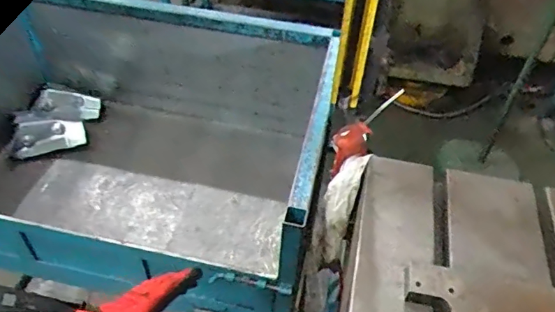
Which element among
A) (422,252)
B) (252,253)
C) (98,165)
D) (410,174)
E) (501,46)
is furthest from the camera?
(501,46)

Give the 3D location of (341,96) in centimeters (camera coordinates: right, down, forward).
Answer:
(12.3, -11.3, 89.3)

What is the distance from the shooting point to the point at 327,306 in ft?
3.573

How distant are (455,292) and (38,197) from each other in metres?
1.169

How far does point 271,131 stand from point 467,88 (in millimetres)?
1599

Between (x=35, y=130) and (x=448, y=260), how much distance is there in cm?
114.5

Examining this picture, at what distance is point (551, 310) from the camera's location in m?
0.618

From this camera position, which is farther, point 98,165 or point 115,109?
point 115,109

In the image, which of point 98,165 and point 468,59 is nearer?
point 98,165

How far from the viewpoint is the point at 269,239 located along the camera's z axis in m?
1.224

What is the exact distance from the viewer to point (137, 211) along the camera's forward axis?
49.51 inches

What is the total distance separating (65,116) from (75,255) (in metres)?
0.565

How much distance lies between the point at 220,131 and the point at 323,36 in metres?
0.432

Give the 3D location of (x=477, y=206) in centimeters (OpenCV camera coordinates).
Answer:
(33.1, 8.3, 77.6)

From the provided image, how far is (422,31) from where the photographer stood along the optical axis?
2615 millimetres

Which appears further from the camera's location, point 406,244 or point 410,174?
point 410,174

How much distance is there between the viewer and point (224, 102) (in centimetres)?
143.3

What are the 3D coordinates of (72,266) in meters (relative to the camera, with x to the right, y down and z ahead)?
(-0.468, 0.252, 1.080)

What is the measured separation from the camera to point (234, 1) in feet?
8.446

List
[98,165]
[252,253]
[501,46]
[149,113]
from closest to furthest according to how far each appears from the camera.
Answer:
[252,253], [98,165], [149,113], [501,46]

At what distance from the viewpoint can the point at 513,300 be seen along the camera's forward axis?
2.079 feet

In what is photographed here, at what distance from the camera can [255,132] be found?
1.478 meters

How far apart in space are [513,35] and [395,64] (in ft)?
2.080
